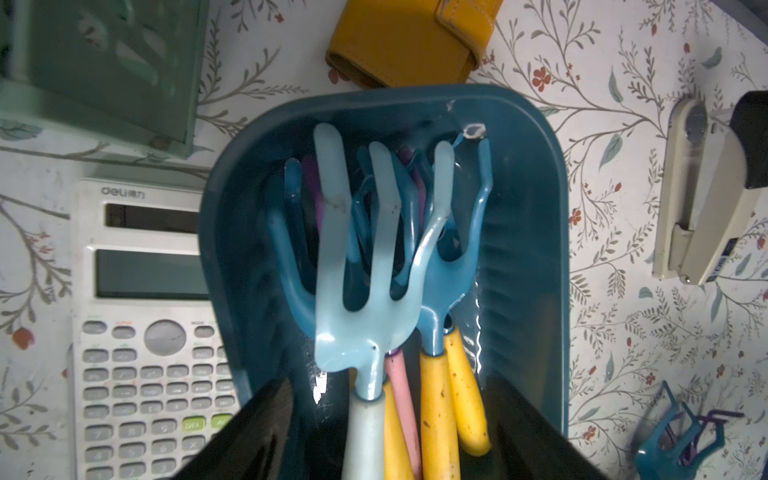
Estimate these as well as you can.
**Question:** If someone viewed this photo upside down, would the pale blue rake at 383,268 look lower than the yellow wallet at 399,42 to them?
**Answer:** no

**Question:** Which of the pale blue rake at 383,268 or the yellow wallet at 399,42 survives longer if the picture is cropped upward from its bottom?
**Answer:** the yellow wallet

